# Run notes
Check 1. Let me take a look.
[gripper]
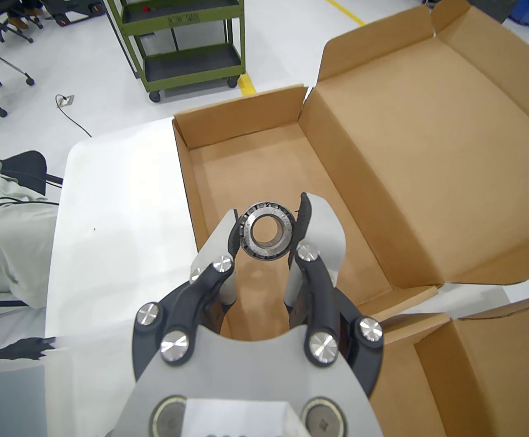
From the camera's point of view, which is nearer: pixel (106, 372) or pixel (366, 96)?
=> Pixel (106, 372)
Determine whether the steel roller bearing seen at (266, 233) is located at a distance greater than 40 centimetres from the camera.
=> Nope
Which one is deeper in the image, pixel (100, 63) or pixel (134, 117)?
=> Pixel (100, 63)
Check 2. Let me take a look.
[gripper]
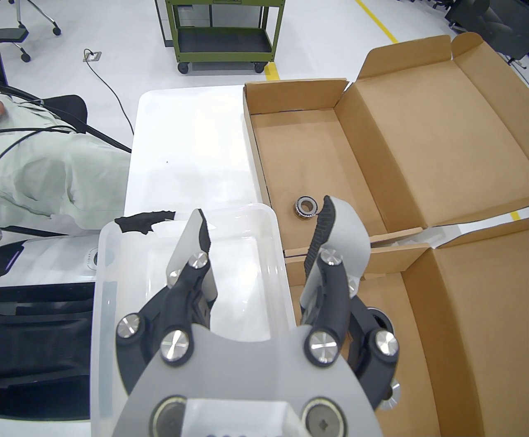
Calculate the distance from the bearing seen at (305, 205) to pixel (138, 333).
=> 30.0 centimetres
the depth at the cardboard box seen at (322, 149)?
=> 38.4 centimetres
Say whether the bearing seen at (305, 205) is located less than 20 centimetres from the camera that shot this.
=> Nope
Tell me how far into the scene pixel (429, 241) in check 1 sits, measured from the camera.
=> 18.6 centimetres
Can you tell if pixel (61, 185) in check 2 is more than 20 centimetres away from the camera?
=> Yep
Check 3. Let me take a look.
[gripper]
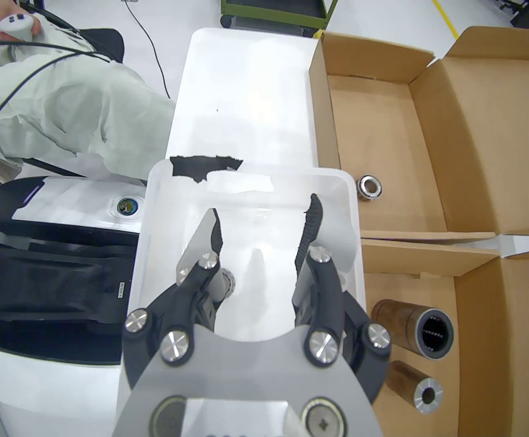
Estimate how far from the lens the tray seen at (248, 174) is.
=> 19.3 centimetres
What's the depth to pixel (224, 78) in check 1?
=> 135.0 centimetres
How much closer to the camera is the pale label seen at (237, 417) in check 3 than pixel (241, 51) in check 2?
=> 120.7 centimetres
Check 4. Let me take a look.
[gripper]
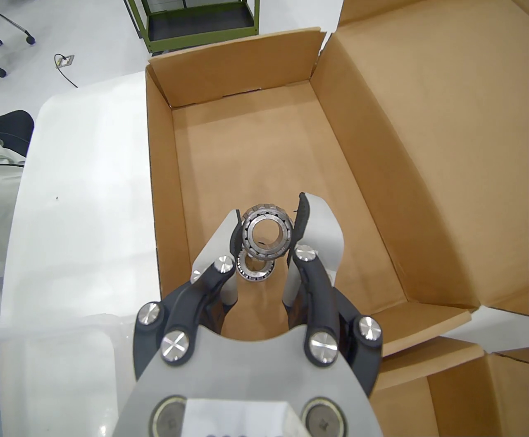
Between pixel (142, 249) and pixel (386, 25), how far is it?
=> 36.1 centimetres
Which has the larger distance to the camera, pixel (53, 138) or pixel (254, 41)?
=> Pixel (53, 138)
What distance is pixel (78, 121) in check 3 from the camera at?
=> 34.7 centimetres
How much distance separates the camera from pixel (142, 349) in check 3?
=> 6.2 centimetres
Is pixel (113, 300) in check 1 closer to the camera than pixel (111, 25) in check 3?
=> Yep
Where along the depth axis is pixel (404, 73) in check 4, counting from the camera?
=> 17.7 centimetres
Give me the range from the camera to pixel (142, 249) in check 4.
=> 21.0 centimetres
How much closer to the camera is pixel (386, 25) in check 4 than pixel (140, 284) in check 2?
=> 8.3 centimetres
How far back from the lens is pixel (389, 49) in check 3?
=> 29.9 centimetres
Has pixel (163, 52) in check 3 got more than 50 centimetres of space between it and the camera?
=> Yep
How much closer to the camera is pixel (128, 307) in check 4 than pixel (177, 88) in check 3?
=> 83.7 centimetres
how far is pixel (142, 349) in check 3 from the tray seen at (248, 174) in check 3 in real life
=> 15.7 centimetres
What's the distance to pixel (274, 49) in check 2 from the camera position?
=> 120.4 centimetres
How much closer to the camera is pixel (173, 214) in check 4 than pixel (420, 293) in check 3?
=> 7.0 centimetres
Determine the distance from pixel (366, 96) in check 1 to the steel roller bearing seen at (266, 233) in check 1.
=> 23.2 centimetres
